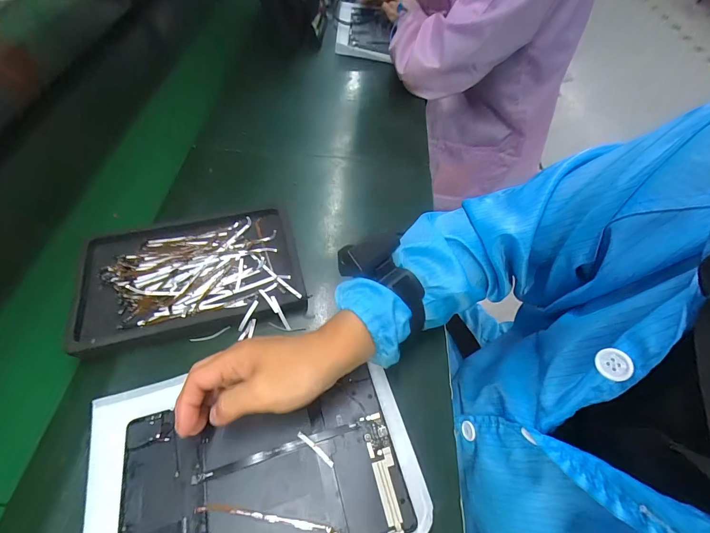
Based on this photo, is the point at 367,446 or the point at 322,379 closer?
the point at 322,379

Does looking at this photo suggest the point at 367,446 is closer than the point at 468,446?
Yes

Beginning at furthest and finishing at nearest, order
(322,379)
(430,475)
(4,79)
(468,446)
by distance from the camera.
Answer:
(4,79) > (468,446) > (430,475) > (322,379)

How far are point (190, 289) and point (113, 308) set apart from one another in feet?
0.263

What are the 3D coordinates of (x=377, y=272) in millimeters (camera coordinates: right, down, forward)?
(23, 6, 330)

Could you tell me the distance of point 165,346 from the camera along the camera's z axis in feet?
1.191

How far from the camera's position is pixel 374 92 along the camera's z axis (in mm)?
680

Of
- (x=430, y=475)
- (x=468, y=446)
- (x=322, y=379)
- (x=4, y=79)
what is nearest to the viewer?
(x=322, y=379)

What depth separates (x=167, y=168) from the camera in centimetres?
125.3

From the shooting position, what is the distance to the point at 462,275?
32.5 cm

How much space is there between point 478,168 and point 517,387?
0.716 meters

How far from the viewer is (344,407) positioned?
1.085ft

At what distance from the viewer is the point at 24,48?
83.8 centimetres

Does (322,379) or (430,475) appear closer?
(322,379)

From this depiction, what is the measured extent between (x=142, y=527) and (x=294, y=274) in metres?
0.267

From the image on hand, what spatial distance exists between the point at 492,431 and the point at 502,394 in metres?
0.038

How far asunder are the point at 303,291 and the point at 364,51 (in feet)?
1.985

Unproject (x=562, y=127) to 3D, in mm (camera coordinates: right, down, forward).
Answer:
(499, -334, 792)

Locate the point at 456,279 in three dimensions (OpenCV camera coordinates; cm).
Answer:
(10.0, 1.2, 32.4)

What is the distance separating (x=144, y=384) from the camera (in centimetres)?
33.8

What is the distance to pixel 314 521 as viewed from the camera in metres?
0.278

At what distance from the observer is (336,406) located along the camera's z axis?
0.331 meters

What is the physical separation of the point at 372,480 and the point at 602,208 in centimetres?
29.9
